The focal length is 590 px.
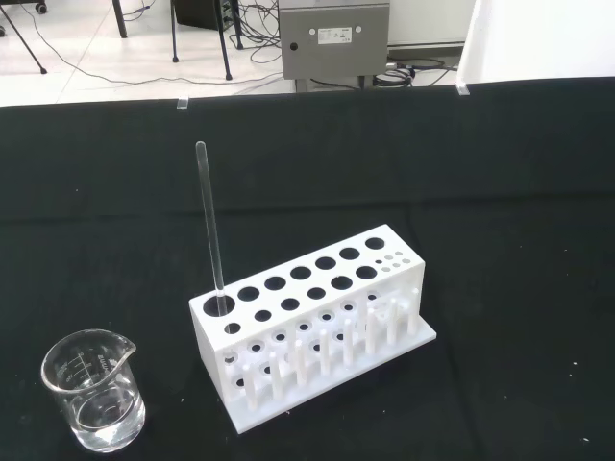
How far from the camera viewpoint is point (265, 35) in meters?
2.85

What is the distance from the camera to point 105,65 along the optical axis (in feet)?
8.88

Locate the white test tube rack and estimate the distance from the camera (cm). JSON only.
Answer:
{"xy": [316, 324], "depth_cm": 57.7}

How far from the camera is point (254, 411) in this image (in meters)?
0.56

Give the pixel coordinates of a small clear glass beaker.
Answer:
(94, 390)

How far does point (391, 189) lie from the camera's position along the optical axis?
84.0 cm

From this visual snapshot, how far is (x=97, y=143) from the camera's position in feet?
3.15

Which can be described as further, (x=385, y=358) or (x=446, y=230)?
(x=446, y=230)

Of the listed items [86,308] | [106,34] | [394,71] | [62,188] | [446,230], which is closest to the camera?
[86,308]

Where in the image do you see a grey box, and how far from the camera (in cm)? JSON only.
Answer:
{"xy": [333, 37], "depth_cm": 224.2}

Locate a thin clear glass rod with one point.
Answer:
(209, 224)

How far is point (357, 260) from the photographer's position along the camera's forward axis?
1.965 ft

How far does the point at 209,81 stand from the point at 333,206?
1.93 m

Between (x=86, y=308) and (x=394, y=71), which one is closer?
(x=86, y=308)

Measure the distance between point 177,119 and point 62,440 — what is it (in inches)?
23.65

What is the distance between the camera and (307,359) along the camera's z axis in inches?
23.36

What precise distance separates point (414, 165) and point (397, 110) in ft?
0.55

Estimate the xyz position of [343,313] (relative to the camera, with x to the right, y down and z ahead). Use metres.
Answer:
(0.035, 0.087, 0.622)

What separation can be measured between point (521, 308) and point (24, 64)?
2741 millimetres

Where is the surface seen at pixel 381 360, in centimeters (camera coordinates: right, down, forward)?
(7.4, 13.4, 60.8)

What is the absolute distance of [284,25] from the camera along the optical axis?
218.7cm
